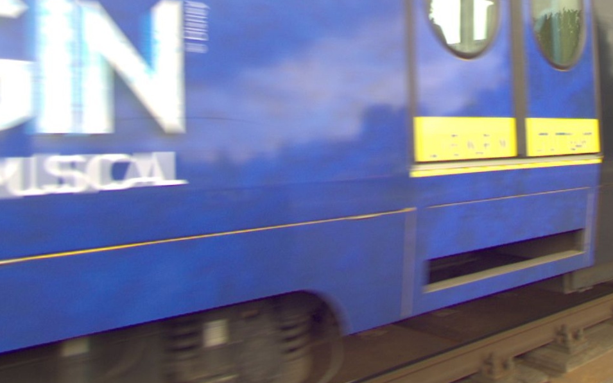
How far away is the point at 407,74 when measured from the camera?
250cm

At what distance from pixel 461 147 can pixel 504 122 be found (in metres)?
0.28

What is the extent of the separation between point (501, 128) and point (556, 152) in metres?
0.46

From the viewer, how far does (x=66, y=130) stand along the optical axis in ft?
5.67

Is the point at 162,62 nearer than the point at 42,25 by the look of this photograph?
No

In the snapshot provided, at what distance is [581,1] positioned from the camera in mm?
3167

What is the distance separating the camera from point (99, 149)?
179 centimetres

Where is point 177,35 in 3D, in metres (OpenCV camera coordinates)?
(-0.38, -0.45, 1.89)

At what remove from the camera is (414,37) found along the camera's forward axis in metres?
2.51

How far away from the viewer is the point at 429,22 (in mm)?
2473

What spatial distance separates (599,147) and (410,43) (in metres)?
1.41

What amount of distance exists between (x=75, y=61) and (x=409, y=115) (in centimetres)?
128

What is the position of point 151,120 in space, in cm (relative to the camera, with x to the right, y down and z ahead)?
(-44, -20, 184)

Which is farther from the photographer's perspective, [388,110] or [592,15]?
[592,15]

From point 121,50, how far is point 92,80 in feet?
0.41

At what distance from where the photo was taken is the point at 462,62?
106 inches

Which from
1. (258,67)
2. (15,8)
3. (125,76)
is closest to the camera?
(15,8)

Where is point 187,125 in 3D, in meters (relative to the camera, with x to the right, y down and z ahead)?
(-0.35, -0.19, 1.94)

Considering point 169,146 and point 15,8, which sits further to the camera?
point 169,146

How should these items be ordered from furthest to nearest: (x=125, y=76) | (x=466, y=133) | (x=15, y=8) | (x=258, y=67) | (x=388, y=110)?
1. (x=466, y=133)
2. (x=388, y=110)
3. (x=258, y=67)
4. (x=125, y=76)
5. (x=15, y=8)

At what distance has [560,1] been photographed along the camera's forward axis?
131 inches

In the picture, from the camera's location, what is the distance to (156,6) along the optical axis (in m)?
1.86

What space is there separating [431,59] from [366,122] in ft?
1.55
